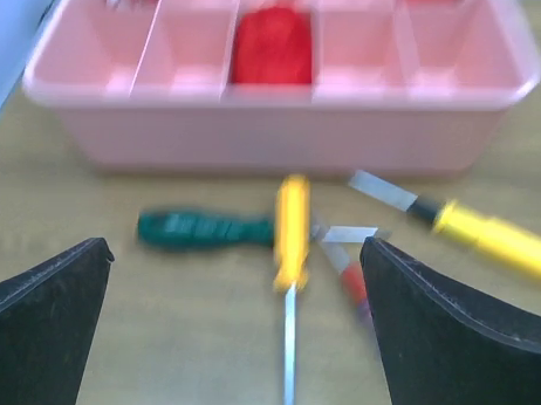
Swiping the yellow handle located at (513, 245) toward the gripper: left or right, from the camera's view?
A) left
B) right
-> A
Seen through the front of a slide of this image, which side holds the pink plastic compartment tray located at (456, 80), left or right?
A) right
B) left
-> A
Splitting the photo down the middle, which half would be safe to throw away if the yellow handle located at (513, 245) is needed, left or right?
A) right
B) left
-> B
